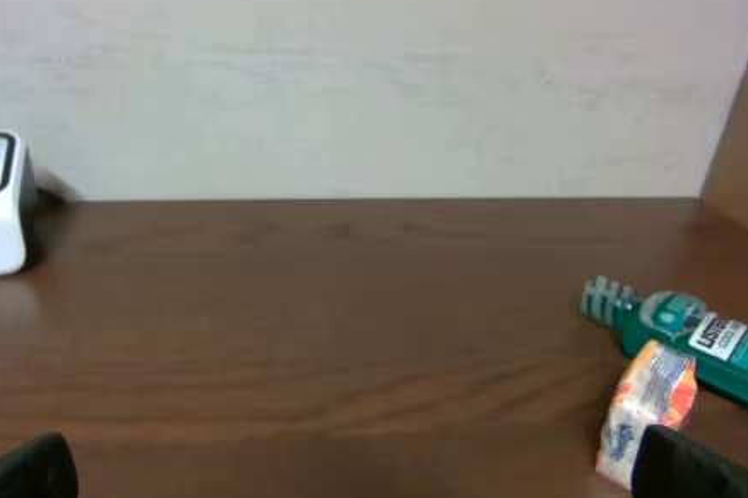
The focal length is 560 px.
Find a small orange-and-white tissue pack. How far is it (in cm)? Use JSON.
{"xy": [654, 391], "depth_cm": 29.8}
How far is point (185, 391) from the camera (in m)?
0.35
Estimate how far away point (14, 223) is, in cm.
43.5
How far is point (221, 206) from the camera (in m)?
0.59
